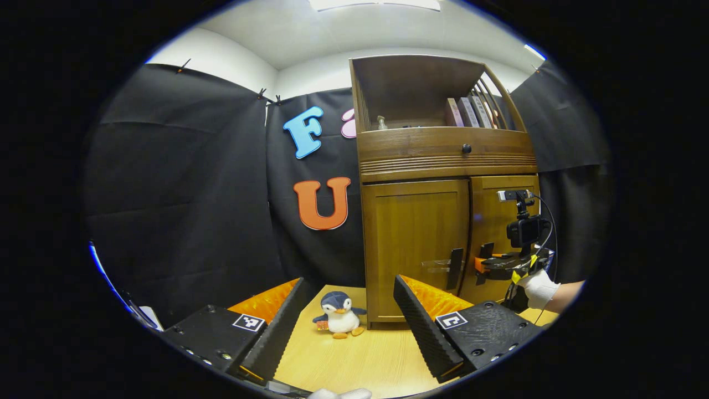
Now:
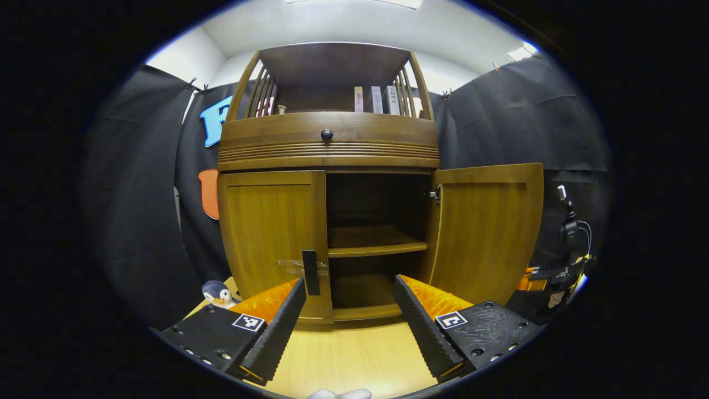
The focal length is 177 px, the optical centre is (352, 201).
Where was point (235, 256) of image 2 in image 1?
[376, 262]
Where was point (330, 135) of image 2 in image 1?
[469, 149]
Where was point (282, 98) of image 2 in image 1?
[374, 109]
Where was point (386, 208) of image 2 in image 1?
hidden
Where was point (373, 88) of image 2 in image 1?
[463, 100]
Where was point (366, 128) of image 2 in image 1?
[489, 142]
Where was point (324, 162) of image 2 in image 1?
[466, 172]
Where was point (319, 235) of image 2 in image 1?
[462, 237]
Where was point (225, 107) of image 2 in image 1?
[310, 118]
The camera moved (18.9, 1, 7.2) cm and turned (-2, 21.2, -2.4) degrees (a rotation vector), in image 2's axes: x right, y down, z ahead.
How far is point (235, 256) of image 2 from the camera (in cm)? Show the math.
Same point in image 1: (376, 262)
Lens distortion: too large to triangulate
Depth ≈ 35.4 cm
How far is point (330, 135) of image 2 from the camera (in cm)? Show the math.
Same point in image 1: (469, 149)
Lens distortion: too large to triangulate
Depth ≈ 34.7 cm
